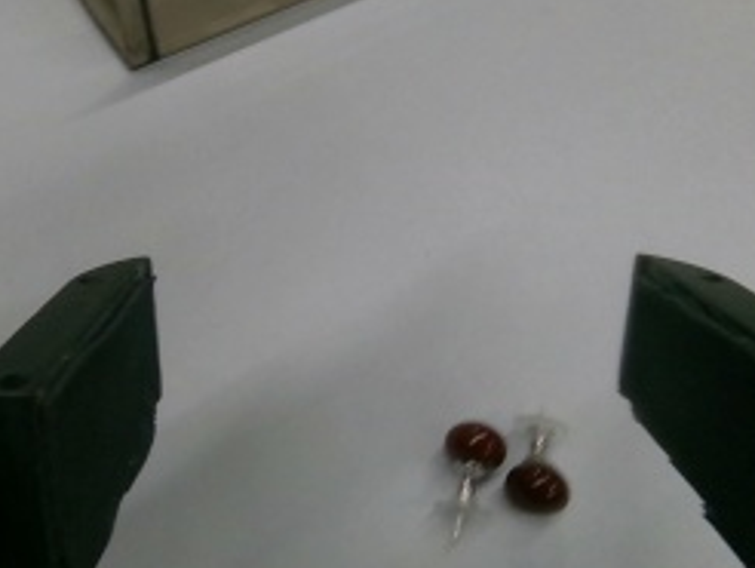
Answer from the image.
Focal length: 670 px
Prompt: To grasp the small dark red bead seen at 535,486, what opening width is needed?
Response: The small dark red bead seen at 535,486 is approximately 11 mm in width.

